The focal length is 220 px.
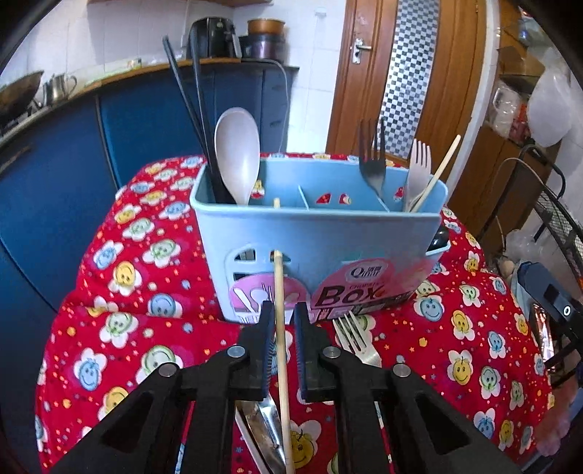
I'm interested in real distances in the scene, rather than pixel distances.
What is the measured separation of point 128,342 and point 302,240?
0.166 metres

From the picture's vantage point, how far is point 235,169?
0.443 ft

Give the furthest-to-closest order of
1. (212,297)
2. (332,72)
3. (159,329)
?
1. (332,72)
2. (212,297)
3. (159,329)

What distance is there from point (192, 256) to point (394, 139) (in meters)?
1.451

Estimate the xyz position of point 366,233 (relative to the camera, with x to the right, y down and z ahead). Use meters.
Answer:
(0.043, -0.009, 0.116)

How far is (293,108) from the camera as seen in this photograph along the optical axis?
1.326 metres

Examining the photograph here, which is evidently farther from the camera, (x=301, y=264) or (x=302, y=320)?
(x=301, y=264)

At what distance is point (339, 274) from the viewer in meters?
0.136

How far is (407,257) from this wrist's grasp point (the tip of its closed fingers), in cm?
8.9

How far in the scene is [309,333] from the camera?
9.2 centimetres

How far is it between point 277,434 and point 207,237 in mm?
133

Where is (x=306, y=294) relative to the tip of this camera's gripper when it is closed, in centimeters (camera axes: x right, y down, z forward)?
(1.3, -0.6, 1.6)

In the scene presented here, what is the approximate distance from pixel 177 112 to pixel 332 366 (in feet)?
2.625

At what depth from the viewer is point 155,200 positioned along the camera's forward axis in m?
0.278

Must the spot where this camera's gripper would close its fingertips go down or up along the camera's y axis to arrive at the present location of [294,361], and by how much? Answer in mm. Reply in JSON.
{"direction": "down", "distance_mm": 48}

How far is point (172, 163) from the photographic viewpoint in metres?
0.363

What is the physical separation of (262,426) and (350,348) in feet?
0.298

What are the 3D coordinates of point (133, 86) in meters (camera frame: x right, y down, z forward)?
(-0.414, -0.441, 0.377)

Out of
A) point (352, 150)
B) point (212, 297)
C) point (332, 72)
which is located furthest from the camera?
point (352, 150)

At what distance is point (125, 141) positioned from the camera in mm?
455

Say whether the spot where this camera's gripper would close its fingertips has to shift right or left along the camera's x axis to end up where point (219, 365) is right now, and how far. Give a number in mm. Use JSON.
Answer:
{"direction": "left", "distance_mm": 23}

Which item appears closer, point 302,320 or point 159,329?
point 302,320

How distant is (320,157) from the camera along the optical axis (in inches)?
16.11

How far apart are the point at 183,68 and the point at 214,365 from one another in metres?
0.801

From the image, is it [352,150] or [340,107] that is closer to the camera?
[340,107]

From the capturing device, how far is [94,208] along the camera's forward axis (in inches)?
17.54

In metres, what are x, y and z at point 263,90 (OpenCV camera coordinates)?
(-0.122, -0.833, 0.962)
